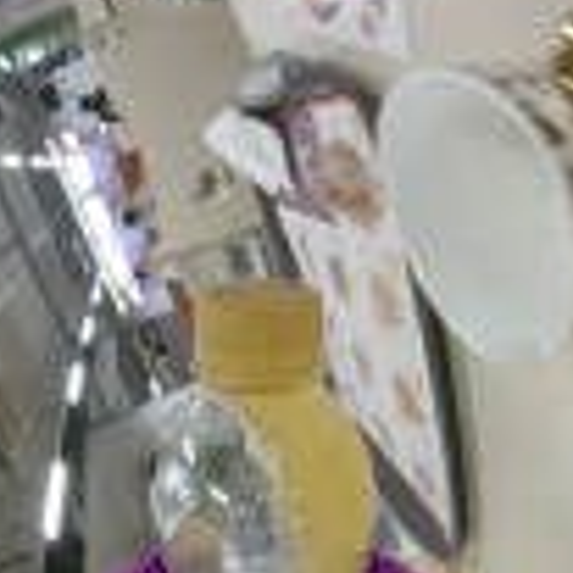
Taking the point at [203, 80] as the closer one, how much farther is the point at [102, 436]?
~19.4 ft
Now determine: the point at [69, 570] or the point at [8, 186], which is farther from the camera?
the point at [8, 186]
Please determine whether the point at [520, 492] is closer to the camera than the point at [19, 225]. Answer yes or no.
yes
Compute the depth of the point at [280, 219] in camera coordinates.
~1.6 ft
